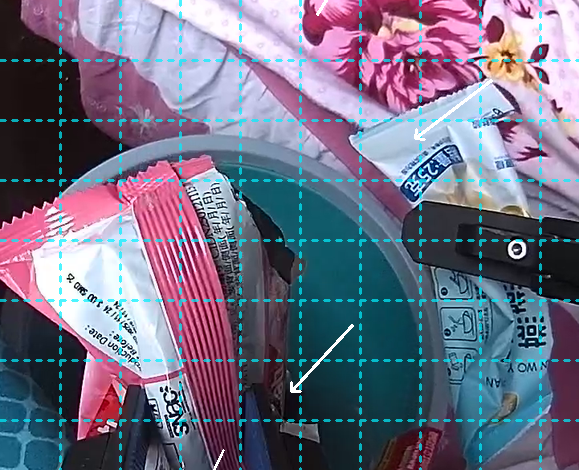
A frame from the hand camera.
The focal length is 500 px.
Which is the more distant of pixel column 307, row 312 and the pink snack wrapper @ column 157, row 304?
pixel column 307, row 312
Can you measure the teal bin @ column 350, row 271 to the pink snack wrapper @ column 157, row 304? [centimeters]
23.3 cm
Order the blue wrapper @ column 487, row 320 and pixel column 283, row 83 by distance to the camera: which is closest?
the blue wrapper @ column 487, row 320
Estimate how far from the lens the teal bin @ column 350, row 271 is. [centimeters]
32.6 cm
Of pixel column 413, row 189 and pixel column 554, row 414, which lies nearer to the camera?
pixel column 413, row 189
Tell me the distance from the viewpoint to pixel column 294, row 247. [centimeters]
34.5 cm
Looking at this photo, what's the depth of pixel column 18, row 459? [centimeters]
12.4 cm
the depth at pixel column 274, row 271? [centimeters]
13.0 cm
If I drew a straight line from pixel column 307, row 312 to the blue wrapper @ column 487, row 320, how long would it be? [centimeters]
23.6 cm
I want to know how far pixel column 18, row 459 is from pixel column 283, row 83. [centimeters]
31.7 cm
